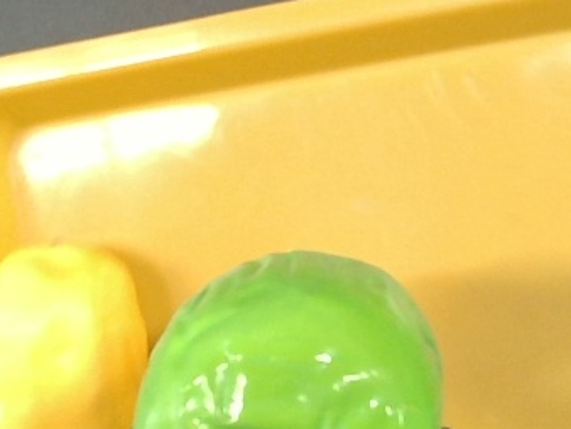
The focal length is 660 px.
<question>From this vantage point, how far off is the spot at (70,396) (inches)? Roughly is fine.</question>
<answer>Approximately 9in.</answer>
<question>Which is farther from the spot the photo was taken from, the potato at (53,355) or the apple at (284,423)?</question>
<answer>The potato.</answer>
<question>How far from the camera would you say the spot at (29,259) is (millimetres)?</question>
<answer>Approximately 246mm.</answer>
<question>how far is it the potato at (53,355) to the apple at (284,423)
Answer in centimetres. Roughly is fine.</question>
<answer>Approximately 15cm.</answer>
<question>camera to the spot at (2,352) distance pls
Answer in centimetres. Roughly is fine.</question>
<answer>Approximately 23cm.</answer>
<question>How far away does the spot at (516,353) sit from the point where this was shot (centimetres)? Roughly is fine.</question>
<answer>Approximately 27cm.</answer>
